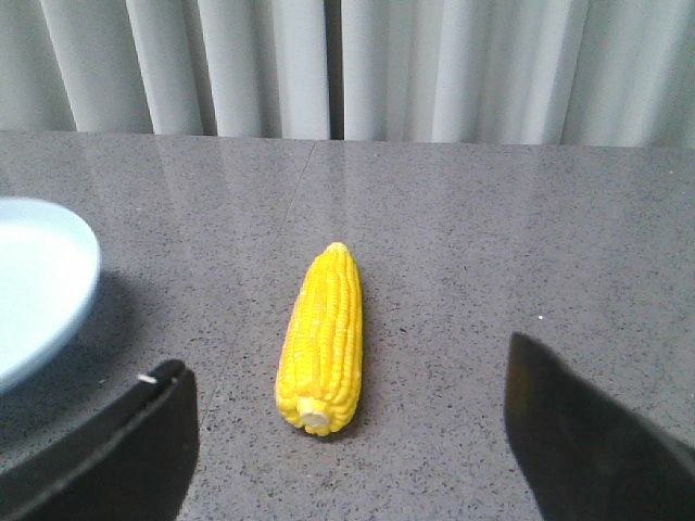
**What forward distance along the approach axis separates the fingertips from the plate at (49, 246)? Report lengths in inches. Leave out the unit.**
12.1

**Figure out the distance from the fingertips to the corn. Report lengths in inches. Leave out the unit.**
7.6

**The plate: left or right of the hand?**
left

